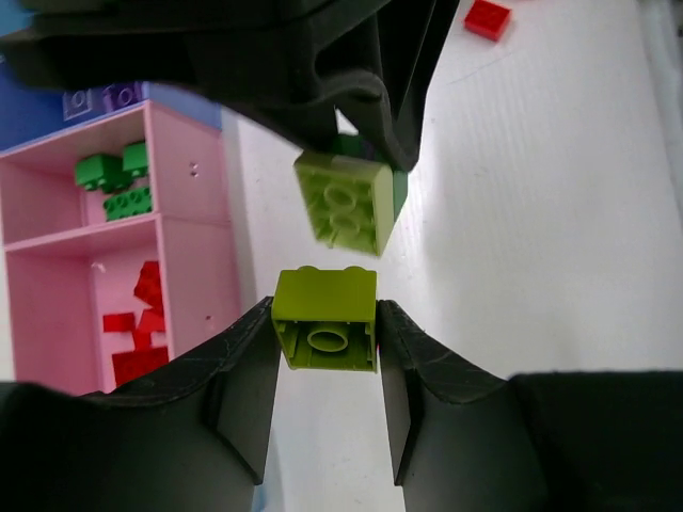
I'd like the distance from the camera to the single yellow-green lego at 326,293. 12.9 cm
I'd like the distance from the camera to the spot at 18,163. 33.8 cm
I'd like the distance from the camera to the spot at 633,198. 23.1 cm
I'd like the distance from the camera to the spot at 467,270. 26.4 cm
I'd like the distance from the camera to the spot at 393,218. 18.4 cm
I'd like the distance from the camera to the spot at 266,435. 11.9 cm
